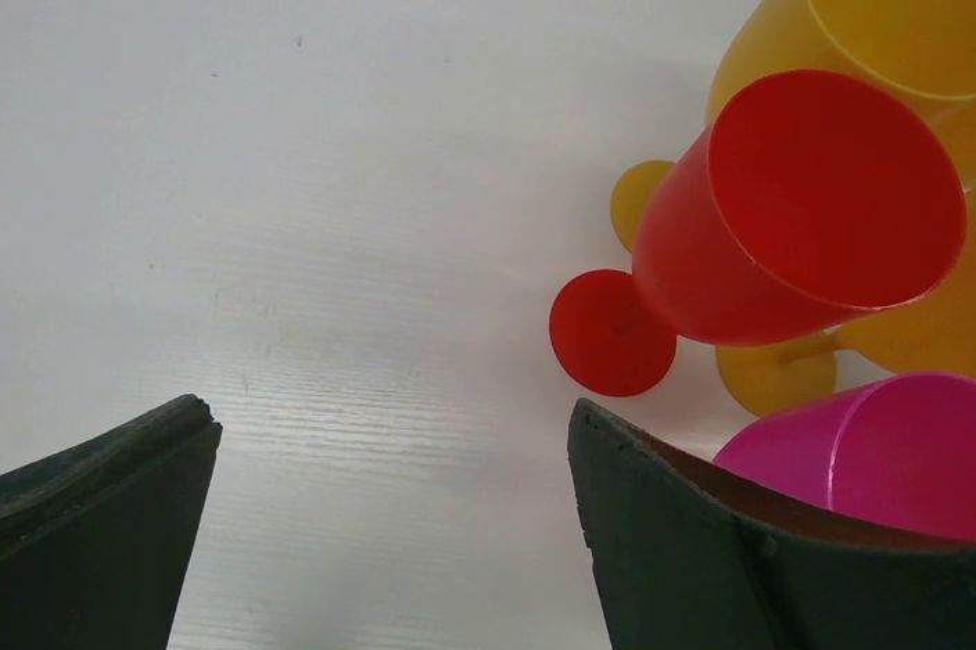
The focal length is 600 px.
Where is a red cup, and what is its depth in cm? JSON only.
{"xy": [802, 236], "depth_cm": 21.8}
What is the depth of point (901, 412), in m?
0.189
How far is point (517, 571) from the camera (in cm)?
30.3
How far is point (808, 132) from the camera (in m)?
0.205
